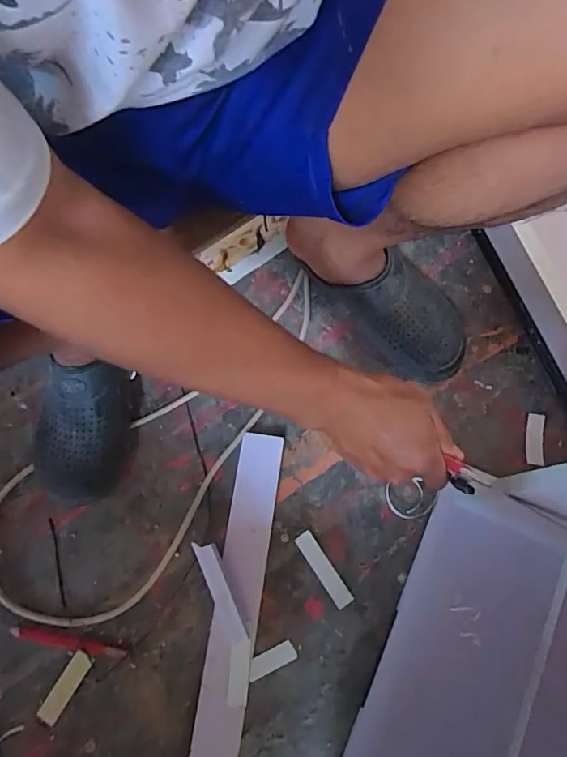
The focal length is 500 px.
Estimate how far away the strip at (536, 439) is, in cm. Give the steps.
Edge pixels: (536, 413), (534, 466)
Real size: about 6.5 cm
Size in the image = sqrt((536 - 534)^2 + (466 - 413)^2) = 53 px
Distance from the camera = focal length * real size / size in the image = 500 * 6.5 / 53 = 61.3 cm
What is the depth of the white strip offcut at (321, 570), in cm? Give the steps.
Edge pixels: (300, 534), (347, 606)
Real size: about 9.6 cm
Size in the image = sqrt((347 - 300)^2 + (606 - 534)^2) = 86 px
Distance from the camera = focal length * real size / size in the image = 500 * 9.6 / 86 = 55.8 cm
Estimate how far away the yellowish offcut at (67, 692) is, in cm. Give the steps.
Edge pixels: (86, 654), (43, 723)
Real size: about 8.6 cm
Size in the image = sqrt((86 - 43)^2 + (723 - 654)^2) = 81 px
Distance from the camera = focal length * real size / size in the image = 500 * 8.6 / 81 = 53.1 cm
